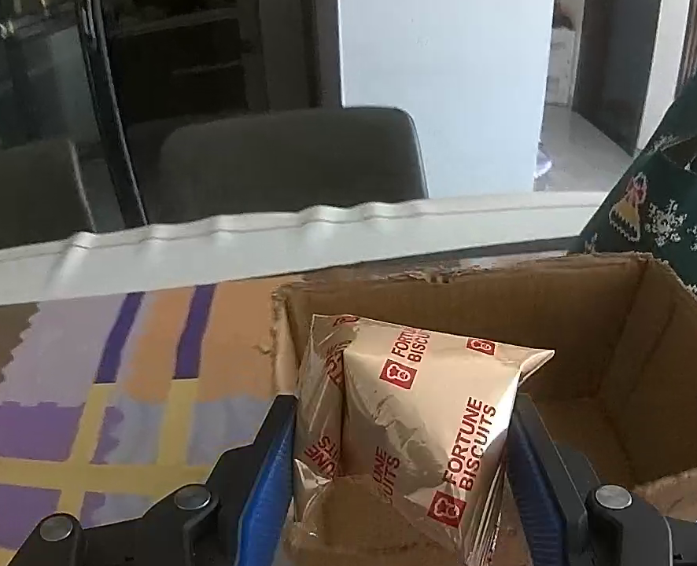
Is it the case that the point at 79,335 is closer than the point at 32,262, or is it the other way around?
the point at 79,335

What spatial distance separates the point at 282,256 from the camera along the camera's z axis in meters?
0.559

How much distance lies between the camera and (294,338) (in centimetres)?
27.5

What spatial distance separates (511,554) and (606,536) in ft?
0.416

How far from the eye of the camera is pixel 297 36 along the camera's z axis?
1.301 meters

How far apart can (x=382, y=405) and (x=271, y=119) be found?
61.3cm

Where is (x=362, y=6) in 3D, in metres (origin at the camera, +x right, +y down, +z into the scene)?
(0.020, -0.724, 1.122)

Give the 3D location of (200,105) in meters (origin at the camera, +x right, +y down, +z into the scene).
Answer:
(-1.045, -1.218, 3.095)

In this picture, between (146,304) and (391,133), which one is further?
(391,133)

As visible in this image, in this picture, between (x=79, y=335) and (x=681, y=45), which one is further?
(x=681, y=45)

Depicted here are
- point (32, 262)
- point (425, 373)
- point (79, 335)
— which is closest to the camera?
point (425, 373)

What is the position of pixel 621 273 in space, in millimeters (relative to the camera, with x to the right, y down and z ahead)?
(168, -6, 266)

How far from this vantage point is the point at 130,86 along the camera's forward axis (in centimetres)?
296.9

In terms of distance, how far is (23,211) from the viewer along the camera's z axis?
705mm

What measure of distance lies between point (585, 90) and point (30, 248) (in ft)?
11.742

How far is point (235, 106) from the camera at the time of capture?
10.154 feet

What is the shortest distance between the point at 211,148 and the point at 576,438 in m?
0.567

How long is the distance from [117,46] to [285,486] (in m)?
3.567

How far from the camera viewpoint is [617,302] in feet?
0.925

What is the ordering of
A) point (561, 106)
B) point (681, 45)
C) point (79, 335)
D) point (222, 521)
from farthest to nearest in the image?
point (561, 106) > point (681, 45) > point (79, 335) > point (222, 521)

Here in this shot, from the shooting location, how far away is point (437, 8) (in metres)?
1.131

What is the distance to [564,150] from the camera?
2.589 meters

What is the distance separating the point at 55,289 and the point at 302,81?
1.078 meters
